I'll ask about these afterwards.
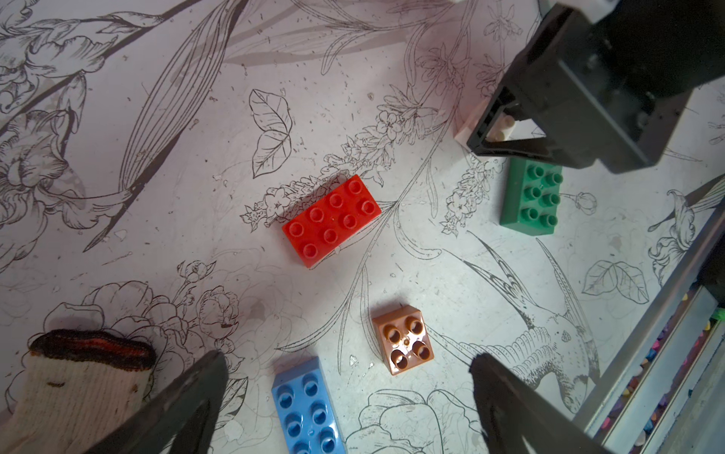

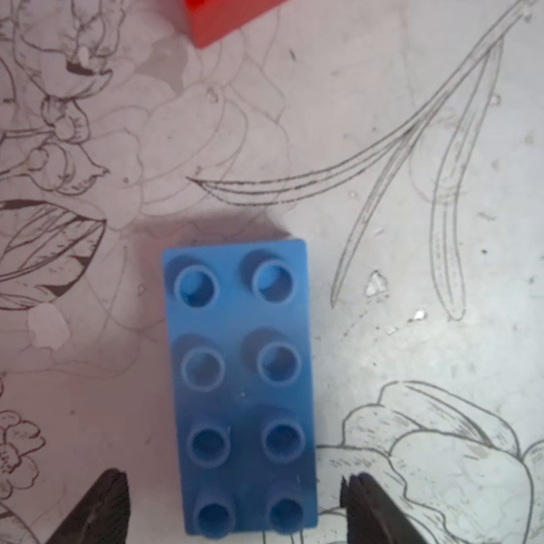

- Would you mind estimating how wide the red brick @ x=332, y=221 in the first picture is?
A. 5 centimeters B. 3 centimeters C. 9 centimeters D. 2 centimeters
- B. 3 centimeters
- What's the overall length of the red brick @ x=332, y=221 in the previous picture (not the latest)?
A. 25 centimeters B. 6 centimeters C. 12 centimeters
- B. 6 centimeters
